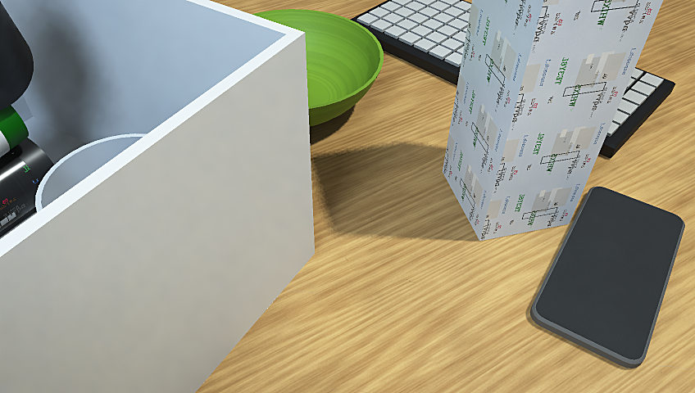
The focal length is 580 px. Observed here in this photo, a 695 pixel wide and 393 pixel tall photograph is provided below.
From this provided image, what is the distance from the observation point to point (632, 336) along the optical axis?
0.349 m

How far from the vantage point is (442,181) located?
0.456 metres

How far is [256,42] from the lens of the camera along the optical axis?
0.969ft

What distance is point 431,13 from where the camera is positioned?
0.617 meters

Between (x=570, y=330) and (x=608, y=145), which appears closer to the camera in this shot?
(x=570, y=330)

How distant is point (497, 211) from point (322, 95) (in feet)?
0.699

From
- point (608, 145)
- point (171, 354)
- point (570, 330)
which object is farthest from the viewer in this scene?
point (608, 145)

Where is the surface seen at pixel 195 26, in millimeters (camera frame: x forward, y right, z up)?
(314, -83, 93)

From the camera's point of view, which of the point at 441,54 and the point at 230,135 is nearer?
the point at 230,135

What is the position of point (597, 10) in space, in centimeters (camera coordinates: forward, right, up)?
(29.5, 12.8, 9.6)

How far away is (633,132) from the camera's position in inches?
19.51

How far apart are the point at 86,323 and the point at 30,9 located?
272mm

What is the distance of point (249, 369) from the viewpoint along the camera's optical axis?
33.9 centimetres

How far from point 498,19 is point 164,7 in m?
0.189

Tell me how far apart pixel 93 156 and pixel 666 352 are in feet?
1.222

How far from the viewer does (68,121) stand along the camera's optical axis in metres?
0.472

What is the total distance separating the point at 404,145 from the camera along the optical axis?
0.487 m
